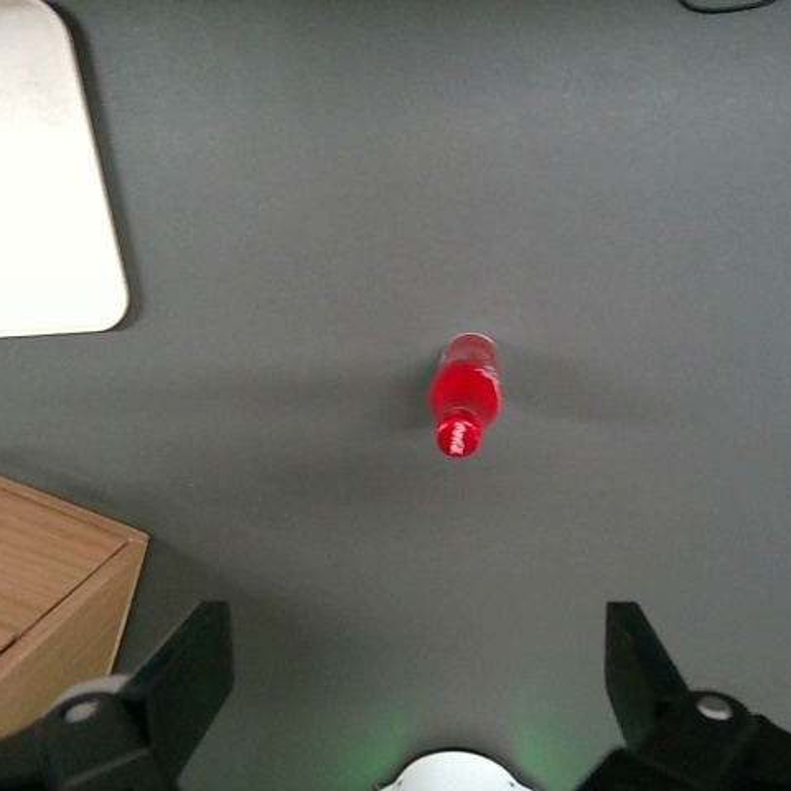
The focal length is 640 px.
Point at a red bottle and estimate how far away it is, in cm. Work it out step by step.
Position in the image: (465, 393)
Opposite edges: (429, 396), (501, 396)
Size in pixels = 501 - 429 = 72 px
Real size ≈ 5.2 cm
Distance from the camera = focal length · real size / size in pixels = 640 · 5.2 / 72 = 46.2 cm
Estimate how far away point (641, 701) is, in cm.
11.0
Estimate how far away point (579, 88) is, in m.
0.498
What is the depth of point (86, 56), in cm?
51.2
